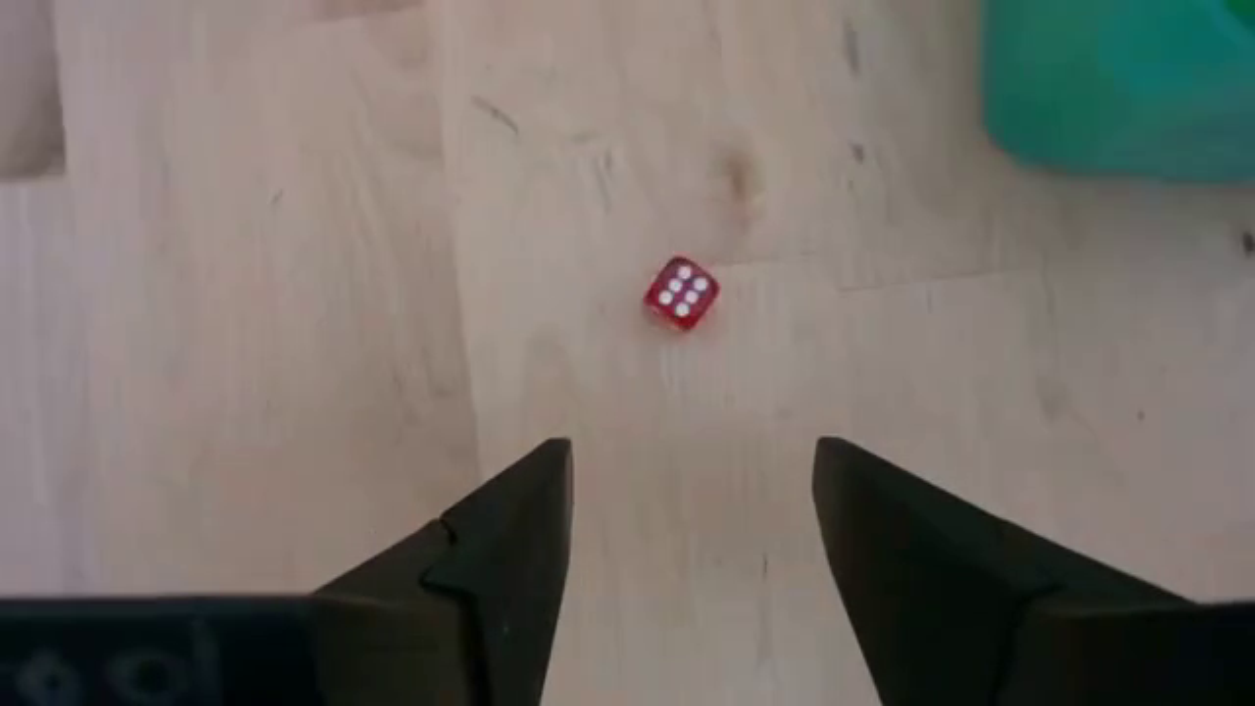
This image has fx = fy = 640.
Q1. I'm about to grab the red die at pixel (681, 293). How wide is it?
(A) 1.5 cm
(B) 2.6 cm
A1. (A) 1.5 cm

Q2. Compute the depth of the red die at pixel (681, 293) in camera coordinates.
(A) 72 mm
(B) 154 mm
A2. (B) 154 mm

